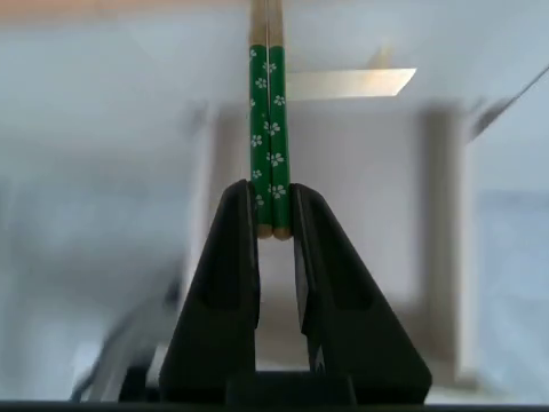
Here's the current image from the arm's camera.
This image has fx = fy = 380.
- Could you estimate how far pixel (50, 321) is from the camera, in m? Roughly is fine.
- 1.11 m
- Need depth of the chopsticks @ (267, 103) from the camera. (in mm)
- 159 mm
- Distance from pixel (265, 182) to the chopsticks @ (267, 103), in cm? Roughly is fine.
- 4 cm
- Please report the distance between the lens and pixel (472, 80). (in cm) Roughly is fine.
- 39 cm
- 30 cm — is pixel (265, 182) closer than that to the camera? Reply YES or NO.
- YES
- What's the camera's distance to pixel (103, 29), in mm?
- 312 mm
